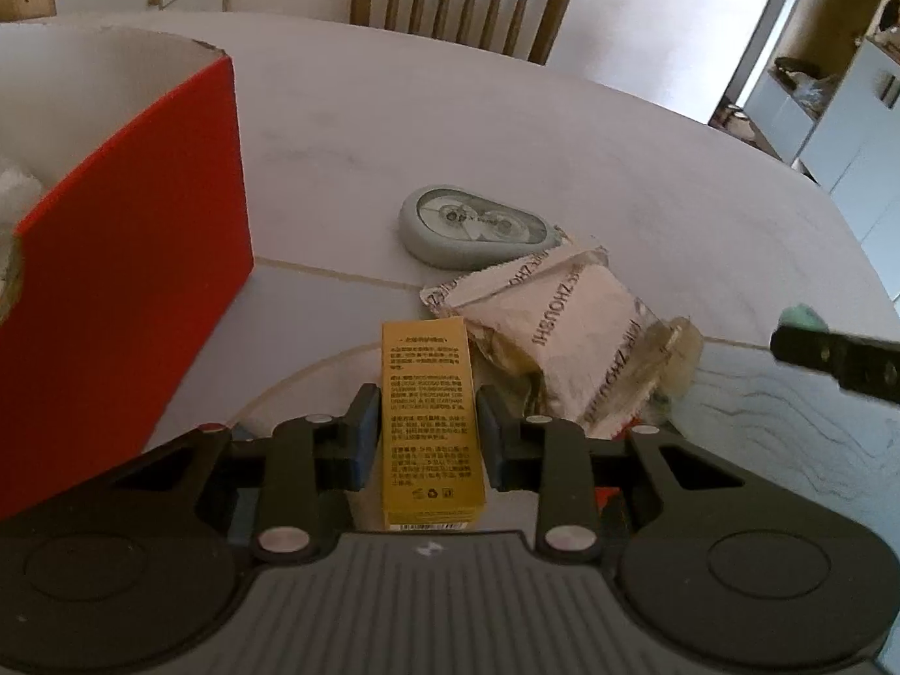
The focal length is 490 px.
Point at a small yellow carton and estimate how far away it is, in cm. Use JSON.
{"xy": [431, 446], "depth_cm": 12.1}
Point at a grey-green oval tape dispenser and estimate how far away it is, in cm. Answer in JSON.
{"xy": [452, 228], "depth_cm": 22.6}
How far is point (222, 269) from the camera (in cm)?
17.5
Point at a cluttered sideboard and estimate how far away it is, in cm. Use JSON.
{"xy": [815, 113], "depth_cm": 170.3}
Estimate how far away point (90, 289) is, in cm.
10.3
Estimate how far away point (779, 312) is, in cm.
25.3
